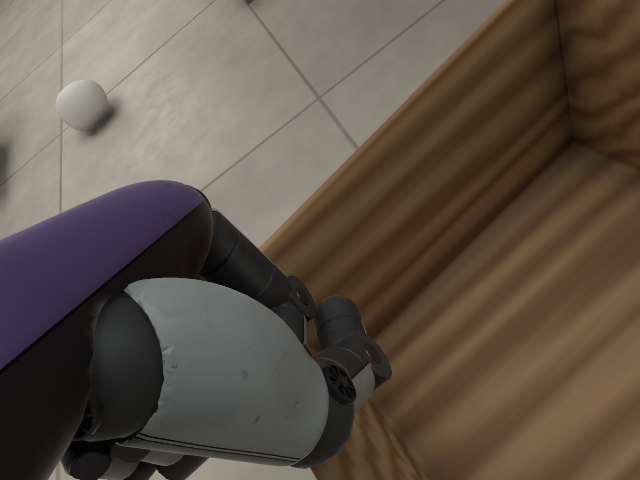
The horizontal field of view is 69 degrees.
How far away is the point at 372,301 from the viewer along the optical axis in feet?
1.51

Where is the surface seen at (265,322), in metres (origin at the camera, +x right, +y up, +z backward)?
(-0.017, -0.026, -0.146)

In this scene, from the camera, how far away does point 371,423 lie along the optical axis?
0.40 m

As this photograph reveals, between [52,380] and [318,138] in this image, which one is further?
[318,138]

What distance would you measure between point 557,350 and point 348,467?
0.24 meters

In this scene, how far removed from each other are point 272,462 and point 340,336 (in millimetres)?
90

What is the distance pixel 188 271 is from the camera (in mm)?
177

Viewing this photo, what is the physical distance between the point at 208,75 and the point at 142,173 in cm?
25.5

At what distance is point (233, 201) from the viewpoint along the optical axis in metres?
0.75

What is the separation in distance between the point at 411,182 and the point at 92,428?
0.32 meters

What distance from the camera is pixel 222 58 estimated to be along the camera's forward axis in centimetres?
100.0

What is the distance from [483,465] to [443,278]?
0.18m

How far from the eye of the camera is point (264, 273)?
0.23 meters

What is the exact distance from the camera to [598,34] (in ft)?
1.17

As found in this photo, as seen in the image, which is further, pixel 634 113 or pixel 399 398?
pixel 399 398

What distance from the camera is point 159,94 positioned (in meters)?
1.07

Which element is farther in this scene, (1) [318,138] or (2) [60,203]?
(2) [60,203]

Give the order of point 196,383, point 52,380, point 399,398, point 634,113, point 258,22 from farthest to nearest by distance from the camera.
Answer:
point 258,22 > point 399,398 > point 634,113 > point 196,383 > point 52,380

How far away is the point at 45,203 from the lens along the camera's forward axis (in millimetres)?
1092

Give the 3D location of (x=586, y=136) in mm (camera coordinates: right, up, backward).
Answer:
(270, 105, -471)

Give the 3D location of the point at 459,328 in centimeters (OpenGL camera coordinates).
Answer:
(13.9, -8.8, -46.3)

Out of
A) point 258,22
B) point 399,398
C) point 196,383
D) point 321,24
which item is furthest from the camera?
point 258,22
